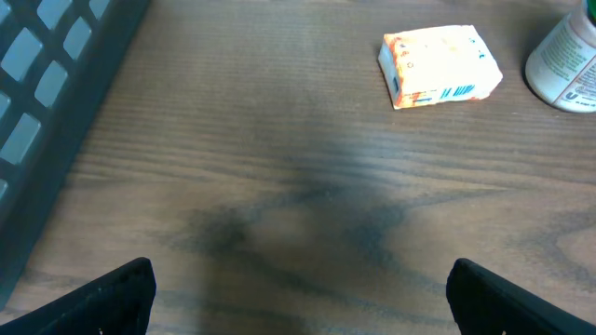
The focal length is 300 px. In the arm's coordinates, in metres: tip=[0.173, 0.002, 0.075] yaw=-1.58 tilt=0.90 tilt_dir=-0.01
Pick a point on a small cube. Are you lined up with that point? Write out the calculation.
Small cube: pixel (440, 68)
Going straight down, the gripper lands at: (297, 291)
Offset right in the image ≈ 0.097 m
Offset up in the image ≈ 0.142 m
Image right, in the arm's axes = (cos(yaw), sin(yaw)) = (cos(-1.58), sin(-1.58)) = (-0.009, -1.000)
Image up, in the arm's axes = (-sin(yaw), cos(yaw)) = (1.000, -0.009)
Move = offset right × image right + offset up × image up = 0.097 × (-0.009, -1.000) + 0.142 × (1.000, -0.009) = (0.141, -0.098) m
New position = tip + move = (0.173, 0.002) + (0.141, -0.098) = (0.314, -0.096) m
Distance to move = √(0.141² + (-0.098)²) = 0.172 m
Lined up (within 0.02 m)? 0.172 ≥ 0.02, so no
